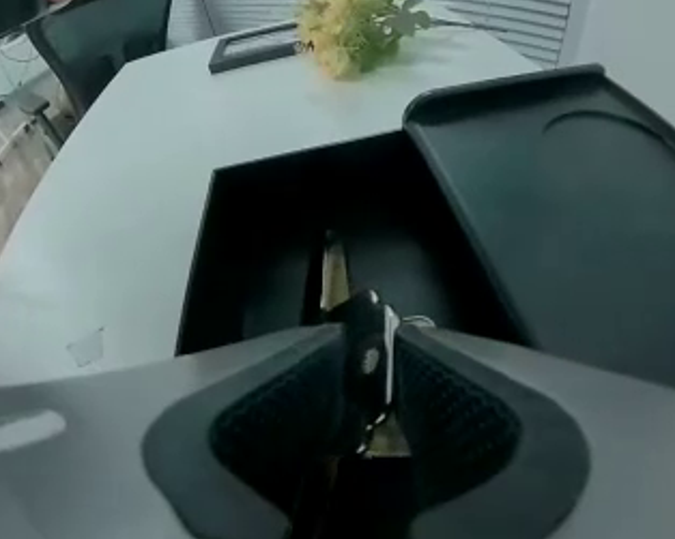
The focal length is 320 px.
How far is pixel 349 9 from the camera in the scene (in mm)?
295

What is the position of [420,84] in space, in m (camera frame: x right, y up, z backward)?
(0.088, 0.195, -0.301)

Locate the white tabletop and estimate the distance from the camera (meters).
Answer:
(115,194), 0.275 meters

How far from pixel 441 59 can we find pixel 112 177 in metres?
0.399

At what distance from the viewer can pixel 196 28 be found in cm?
97.8

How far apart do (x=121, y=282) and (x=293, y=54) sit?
361 mm

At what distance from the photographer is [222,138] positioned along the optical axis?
11.70 inches

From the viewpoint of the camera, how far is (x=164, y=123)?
0.333 metres

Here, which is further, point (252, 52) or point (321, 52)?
point (252, 52)

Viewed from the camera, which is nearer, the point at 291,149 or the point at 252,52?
the point at 291,149

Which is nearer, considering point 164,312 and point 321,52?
point 164,312

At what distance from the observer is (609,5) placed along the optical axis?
1.046 feet

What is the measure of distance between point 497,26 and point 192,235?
70.5 cm

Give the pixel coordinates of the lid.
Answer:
(628, 239)

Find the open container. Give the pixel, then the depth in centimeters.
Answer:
[200,263], 15.5 centimeters

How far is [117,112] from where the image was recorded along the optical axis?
0.373 meters

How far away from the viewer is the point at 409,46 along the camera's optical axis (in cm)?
35.3

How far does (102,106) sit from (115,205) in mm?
265

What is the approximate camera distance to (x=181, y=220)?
0.801ft

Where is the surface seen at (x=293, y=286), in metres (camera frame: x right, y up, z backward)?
(-0.026, -0.011, -0.199)
